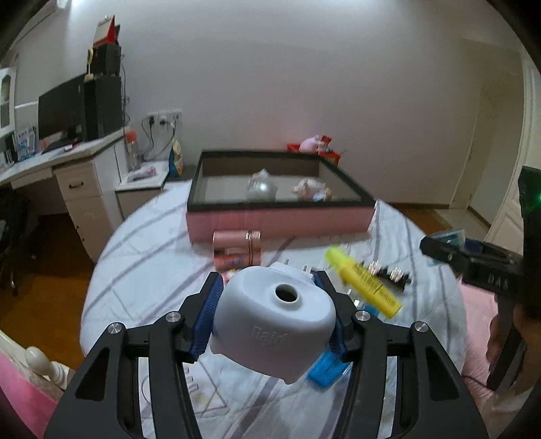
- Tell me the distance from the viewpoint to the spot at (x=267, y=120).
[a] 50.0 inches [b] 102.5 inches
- [a] 50.0 inches
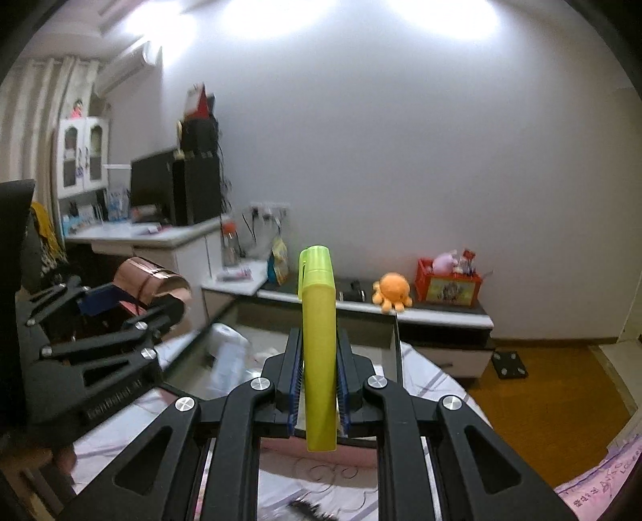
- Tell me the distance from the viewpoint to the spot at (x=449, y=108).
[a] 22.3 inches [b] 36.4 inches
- [b] 36.4 inches
